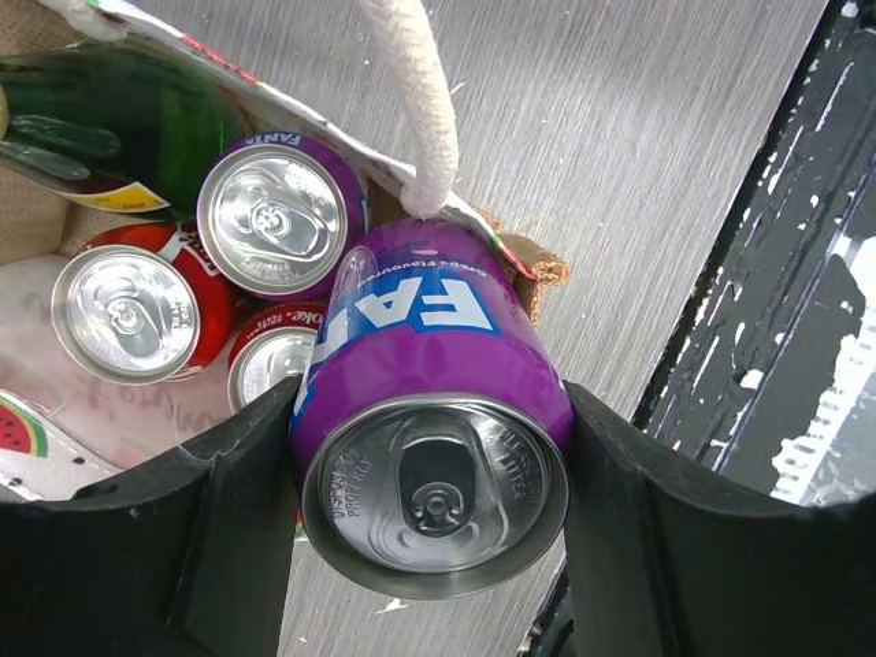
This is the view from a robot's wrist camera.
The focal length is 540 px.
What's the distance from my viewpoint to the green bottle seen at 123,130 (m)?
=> 0.182
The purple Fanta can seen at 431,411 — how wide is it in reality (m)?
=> 0.058
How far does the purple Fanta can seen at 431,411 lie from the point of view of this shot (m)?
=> 0.101
